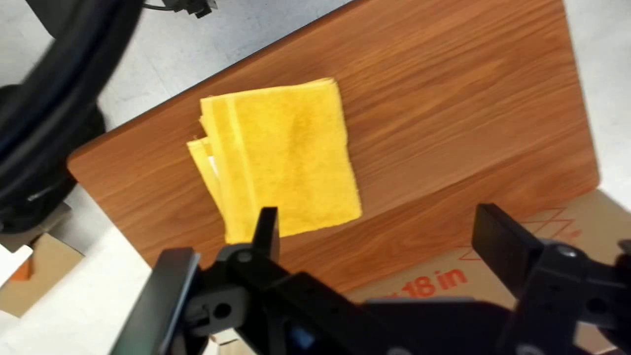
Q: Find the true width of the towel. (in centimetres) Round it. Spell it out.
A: Seventeen centimetres
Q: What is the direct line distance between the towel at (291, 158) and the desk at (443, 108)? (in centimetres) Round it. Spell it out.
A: Nineteen centimetres
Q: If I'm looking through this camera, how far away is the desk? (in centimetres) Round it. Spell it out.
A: Forty-two centimetres
